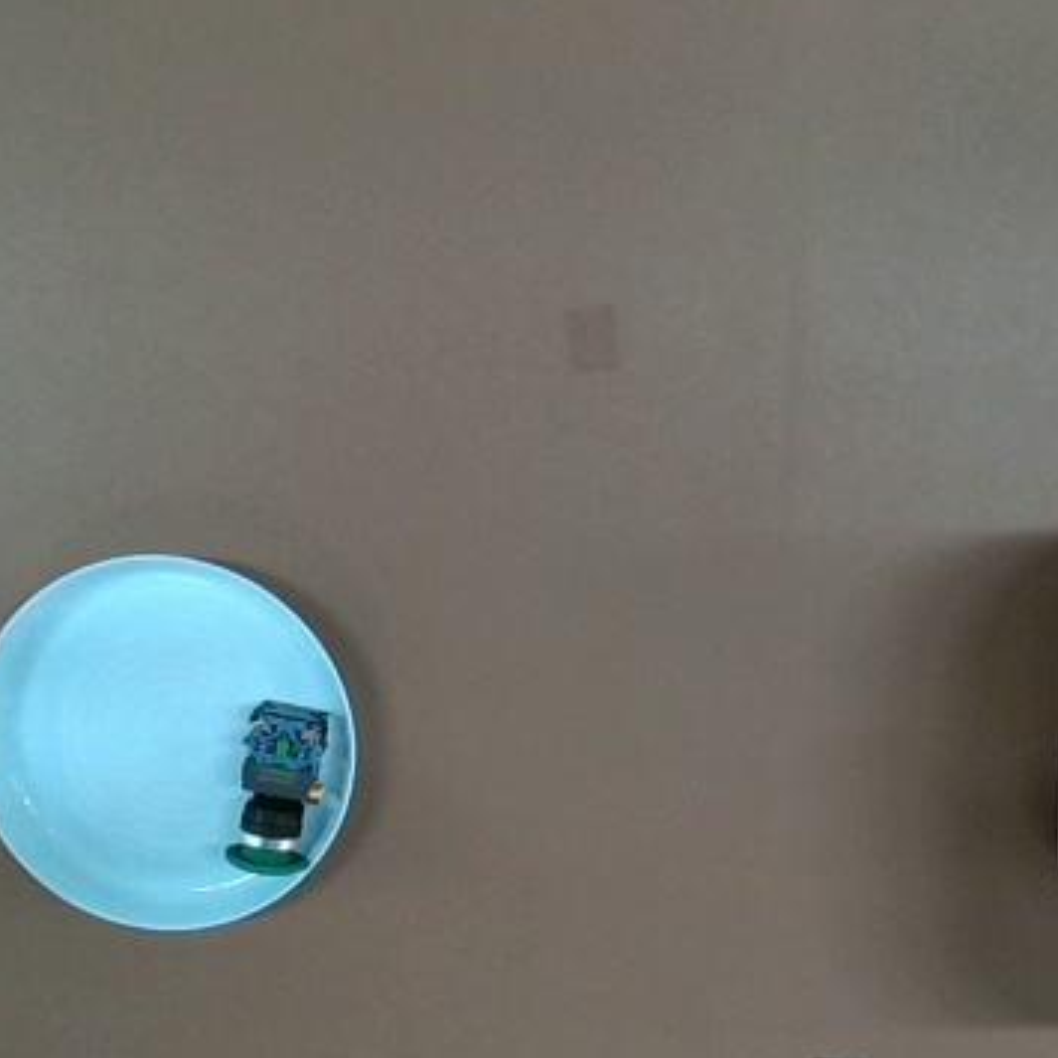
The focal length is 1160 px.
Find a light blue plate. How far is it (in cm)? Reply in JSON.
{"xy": [126, 680], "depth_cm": 56.3}
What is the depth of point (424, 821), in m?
0.58
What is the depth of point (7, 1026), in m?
0.59
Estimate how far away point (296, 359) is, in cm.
54.1
